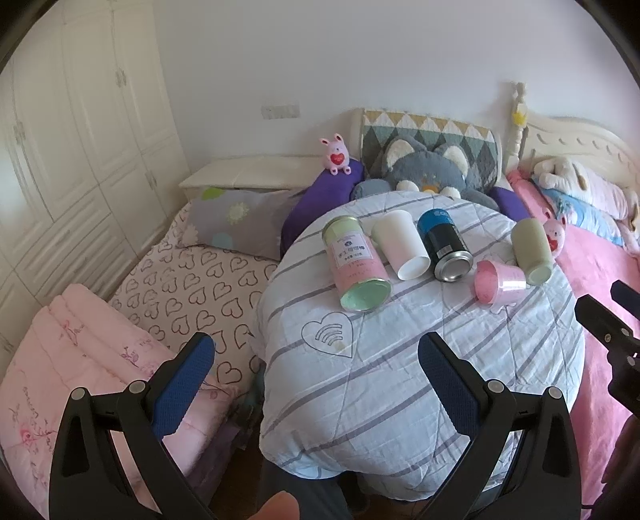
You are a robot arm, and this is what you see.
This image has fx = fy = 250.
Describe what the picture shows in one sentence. A bedroom seen through a wide-angle lens, with cans and cups lying on a striped quilt, surrounded by pillows, plush toys, pink bedding and white wardrobes, and black gripper arms in the foreground.
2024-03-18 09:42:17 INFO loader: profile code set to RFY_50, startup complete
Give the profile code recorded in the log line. RFY_50
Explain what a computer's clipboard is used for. It temporarily holds copied or cut data so that it can be pasted elsewhere.
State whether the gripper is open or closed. The gripper is open.
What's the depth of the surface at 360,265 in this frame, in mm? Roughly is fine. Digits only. 285
